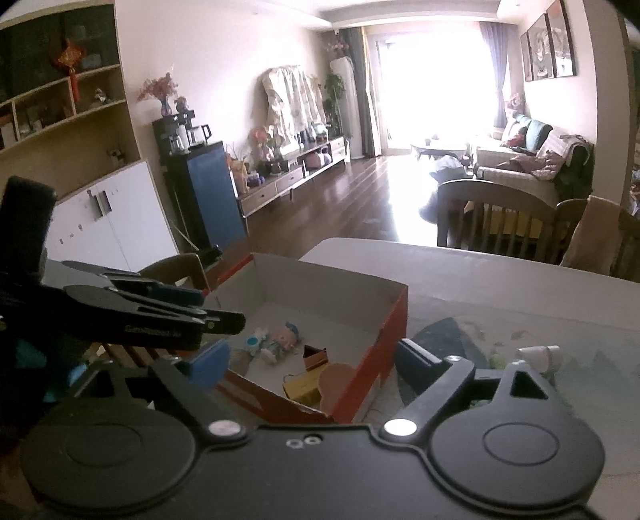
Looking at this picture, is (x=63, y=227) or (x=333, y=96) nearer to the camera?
(x=63, y=227)

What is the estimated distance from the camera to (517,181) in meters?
1.43

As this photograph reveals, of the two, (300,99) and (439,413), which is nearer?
(439,413)

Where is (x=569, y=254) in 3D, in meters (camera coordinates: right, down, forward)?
(0.913, -0.075, 0.776)

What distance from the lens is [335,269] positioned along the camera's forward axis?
42.5cm

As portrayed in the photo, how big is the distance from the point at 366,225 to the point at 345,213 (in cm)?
34.4

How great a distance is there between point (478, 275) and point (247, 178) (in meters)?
2.56

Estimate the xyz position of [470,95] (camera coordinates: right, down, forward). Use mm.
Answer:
(2319, -2667, 3391)

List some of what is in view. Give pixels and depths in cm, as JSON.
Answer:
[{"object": "little doll", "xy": [280, 340], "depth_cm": 43.2}]

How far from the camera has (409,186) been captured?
318.1cm

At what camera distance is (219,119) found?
8.142 feet

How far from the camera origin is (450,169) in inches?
86.69

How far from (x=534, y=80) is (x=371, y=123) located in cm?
261.8

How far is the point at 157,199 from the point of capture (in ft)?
5.79

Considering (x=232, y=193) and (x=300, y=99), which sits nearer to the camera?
(x=232, y=193)

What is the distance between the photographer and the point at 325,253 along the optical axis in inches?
27.05

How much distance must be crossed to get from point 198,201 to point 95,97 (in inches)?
45.84

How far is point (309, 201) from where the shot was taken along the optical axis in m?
3.21
